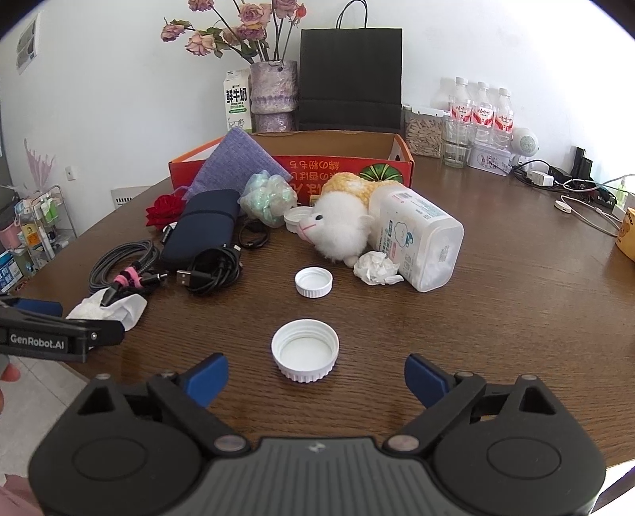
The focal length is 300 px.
After mirroring the image left-to-right, would the white bottle cap at x=304, y=349 sit to the right or left of the wipes pack?
Answer:
right
To check whether a tray fits between them, you run a ruler from the white bottle cap at x=304, y=349 toward the wipes pack. Which way in the picture does it point, right or left?
Answer:
right
